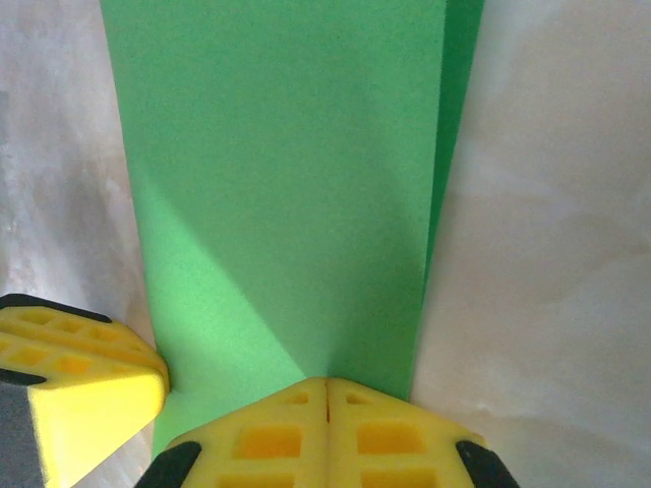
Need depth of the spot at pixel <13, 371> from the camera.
The spot at pixel <13, 371> sits about 0.112 m away.

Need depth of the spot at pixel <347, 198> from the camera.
The spot at pixel <347, 198> sits about 0.077 m away.

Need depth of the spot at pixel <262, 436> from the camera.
The spot at pixel <262, 436> sits about 0.071 m away.

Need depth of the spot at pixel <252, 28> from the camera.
The spot at pixel <252, 28> sits about 0.084 m away.

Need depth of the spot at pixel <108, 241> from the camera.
The spot at pixel <108, 241> sits about 0.157 m away.

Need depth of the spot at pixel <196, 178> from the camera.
The spot at pixel <196, 178> sits about 0.107 m away.

